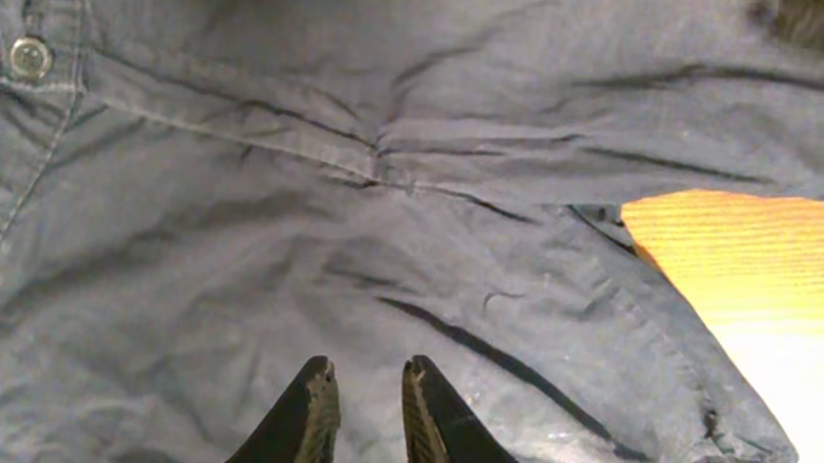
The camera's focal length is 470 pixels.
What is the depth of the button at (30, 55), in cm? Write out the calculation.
Actual span ~ 1.9 cm
Edge pixels: (30, 37), (30, 80)
Span in the image = 80 - 37 = 43 px
Distance = focal length * actual span / span in the image = 470 * 1.9 / 43 = 20.8 cm
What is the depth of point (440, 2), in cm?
24.3
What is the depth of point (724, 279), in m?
0.313
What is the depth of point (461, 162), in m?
0.258
